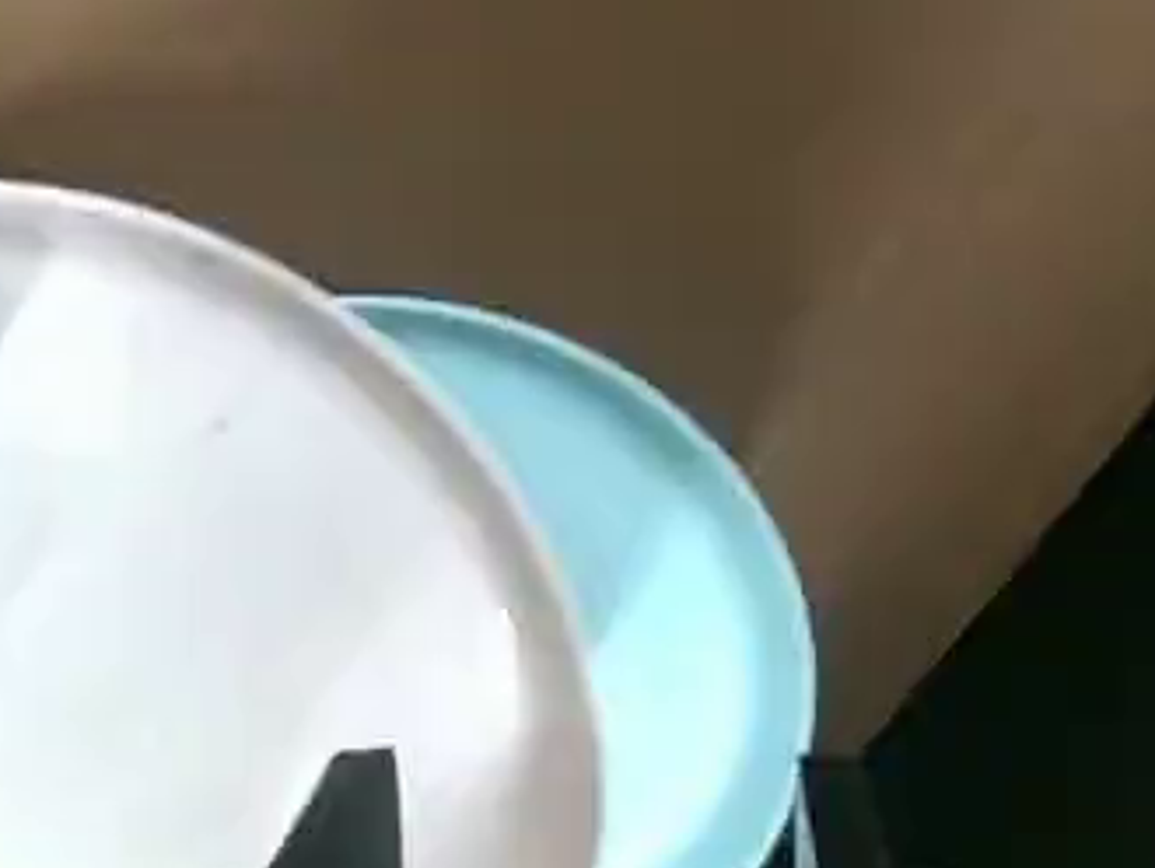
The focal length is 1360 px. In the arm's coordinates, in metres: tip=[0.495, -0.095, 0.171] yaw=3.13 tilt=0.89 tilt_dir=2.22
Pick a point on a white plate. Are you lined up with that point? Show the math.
White plate: pixel (166, 547)
Where the gripper would land, going straight down: (218, 299)
Error right in the picture ~ -0.022 m
Error up in the picture ~ -0.044 m
Picture right, in the arm's axes = (cos(yaw), sin(yaw)) = (cos(3.13), sin(3.13)) = (-1.000, 0.012)
Picture up, in the arm's axes = (-sin(yaw), cos(yaw)) = (-0.012, -1.000)
Move = error right * picture right + error up * picture up = -0.022 * (-1.000, 0.012) + (-0.044) * (-0.012, -1.000) = (0.023, 0.044) m
Target = tip + move = (0.495, -0.095) + (0.023, 0.044) = (0.518, -0.051) m
Distance to move = sqrt(0.023**2 + 0.044**2) = 0.050 m
Lined up (within 0.02 m)? 0.050 >= 0.02, so no
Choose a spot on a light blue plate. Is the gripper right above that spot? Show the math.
Light blue plate: pixel (670, 554)
Where the gripper would land, going straight down: (218, 299)
Error right in the picture ~ 0.069 m
Error up in the picture ~ -0.095 m
Picture right, in the arm's axes = (cos(yaw), sin(yaw)) = (cos(3.13), sin(3.13)) = (-1.000, 0.012)
Picture up, in the arm's axes = (-sin(yaw), cos(yaw)) = (-0.012, -1.000)
Move = error right * picture right + error up * picture up = 0.069 * (-1.000, 0.012) + (-0.095) * (-0.012, -1.000) = (-0.068, 0.096) m
Target = tip + move = (0.495, -0.095) + (-0.068, 0.096) = (0.427, 0.001) m
Distance to move = sqrt((-0.068)**2 + 0.096**2) = 0.118 m
Lined up (within 0.02 m)? 0.118 >= 0.02, so no
